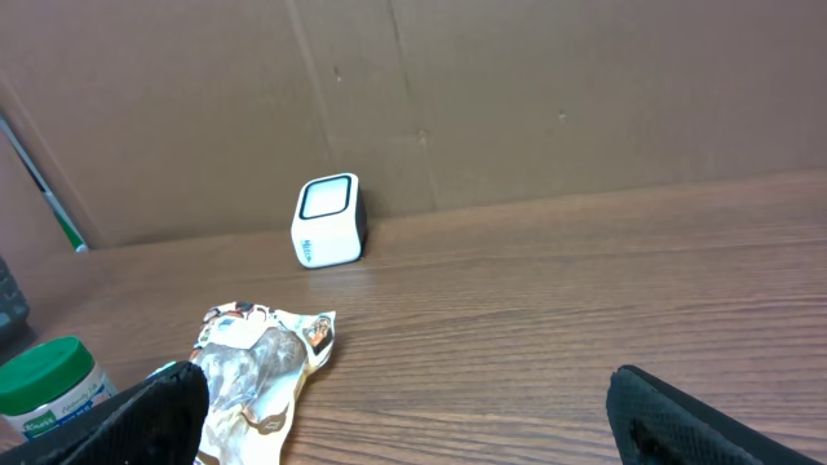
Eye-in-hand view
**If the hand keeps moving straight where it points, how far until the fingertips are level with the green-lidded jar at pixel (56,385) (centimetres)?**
approximately 17.5cm

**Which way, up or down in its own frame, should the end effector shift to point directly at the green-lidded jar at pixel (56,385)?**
down

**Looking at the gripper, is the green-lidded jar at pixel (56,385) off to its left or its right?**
left

